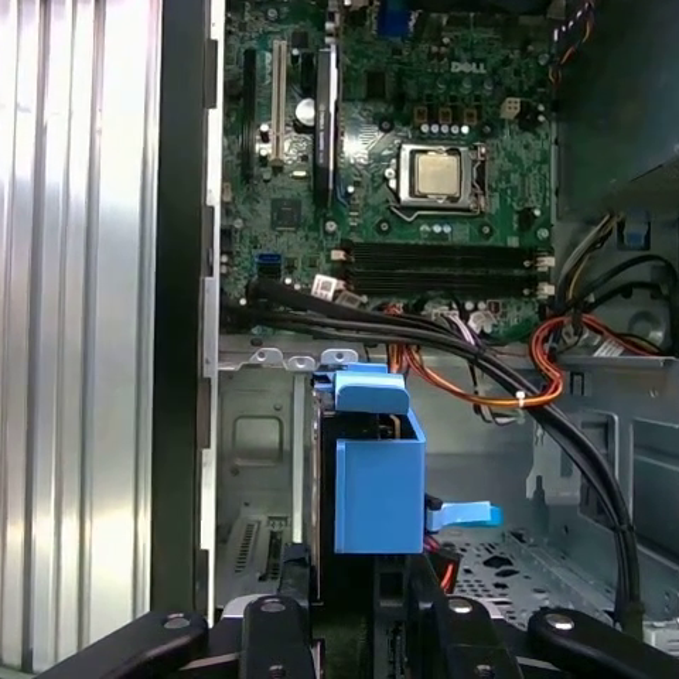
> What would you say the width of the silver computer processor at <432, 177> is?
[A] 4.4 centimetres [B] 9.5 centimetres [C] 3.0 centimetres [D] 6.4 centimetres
D
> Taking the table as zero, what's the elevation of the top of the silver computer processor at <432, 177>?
1.9 centimetres
